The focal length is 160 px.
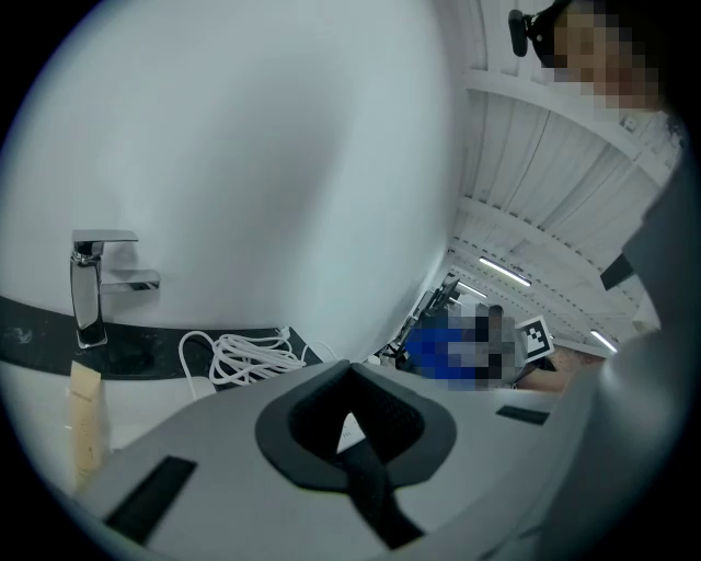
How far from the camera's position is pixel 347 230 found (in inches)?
32.94

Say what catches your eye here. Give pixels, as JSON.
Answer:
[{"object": "cable", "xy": [248, 355]}]

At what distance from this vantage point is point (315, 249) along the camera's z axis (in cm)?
72.7

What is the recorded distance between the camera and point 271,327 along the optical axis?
723mm

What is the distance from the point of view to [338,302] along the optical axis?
1.118 metres

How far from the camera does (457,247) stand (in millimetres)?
4625

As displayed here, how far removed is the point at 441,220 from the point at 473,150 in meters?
1.256

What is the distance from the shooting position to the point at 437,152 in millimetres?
1188

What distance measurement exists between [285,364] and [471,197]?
4175 millimetres

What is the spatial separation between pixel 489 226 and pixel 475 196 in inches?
36.04

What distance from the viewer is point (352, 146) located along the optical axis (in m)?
0.572

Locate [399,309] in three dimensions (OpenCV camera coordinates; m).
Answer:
(0.857, 0.526, 2.898)

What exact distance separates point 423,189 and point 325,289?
1.246 meters

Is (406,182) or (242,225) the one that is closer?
(242,225)

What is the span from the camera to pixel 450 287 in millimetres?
3038

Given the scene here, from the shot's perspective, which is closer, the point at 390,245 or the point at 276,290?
the point at 276,290

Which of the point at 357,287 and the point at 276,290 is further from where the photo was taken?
the point at 357,287

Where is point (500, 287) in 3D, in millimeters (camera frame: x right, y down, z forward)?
(4842, 233, 4337)
